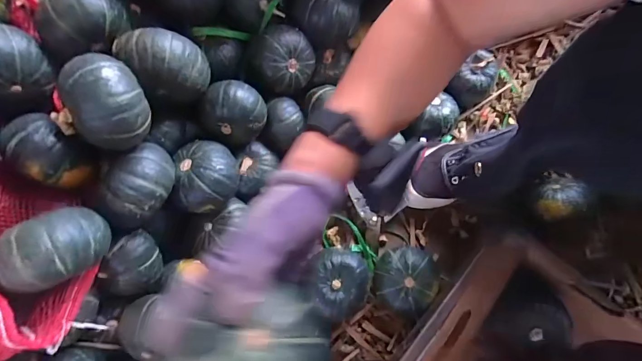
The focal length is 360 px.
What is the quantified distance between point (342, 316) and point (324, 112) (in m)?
0.284

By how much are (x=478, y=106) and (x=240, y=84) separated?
38.8 cm

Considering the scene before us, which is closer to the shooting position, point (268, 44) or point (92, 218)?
point (92, 218)

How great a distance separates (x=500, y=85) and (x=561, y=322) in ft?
1.319

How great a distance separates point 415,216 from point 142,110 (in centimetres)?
41.0

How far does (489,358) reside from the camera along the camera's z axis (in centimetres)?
31.1

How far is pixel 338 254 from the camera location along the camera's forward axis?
0.499m

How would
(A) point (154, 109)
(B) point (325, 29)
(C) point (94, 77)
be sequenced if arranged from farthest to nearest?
(B) point (325, 29), (A) point (154, 109), (C) point (94, 77)

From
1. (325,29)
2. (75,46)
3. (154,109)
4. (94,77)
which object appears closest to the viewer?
(94,77)

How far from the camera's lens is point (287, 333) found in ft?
0.764

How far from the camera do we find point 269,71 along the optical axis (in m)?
0.489

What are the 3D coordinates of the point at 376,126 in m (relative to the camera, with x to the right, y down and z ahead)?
(0.047, -0.046, 0.303)

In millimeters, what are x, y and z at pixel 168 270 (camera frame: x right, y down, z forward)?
(-197, 116, 463)

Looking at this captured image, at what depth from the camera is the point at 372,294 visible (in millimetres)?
537

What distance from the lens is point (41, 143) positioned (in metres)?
0.355

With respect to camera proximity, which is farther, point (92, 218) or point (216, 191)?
point (216, 191)

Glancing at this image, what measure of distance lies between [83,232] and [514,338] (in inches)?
17.57

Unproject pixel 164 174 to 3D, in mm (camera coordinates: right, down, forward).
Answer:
(-177, -6, 407)

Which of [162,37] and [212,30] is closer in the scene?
[162,37]

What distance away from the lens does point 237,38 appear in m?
0.505

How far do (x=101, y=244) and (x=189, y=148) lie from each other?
0.522 feet

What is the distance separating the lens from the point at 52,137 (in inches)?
14.31

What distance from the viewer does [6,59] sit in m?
0.352
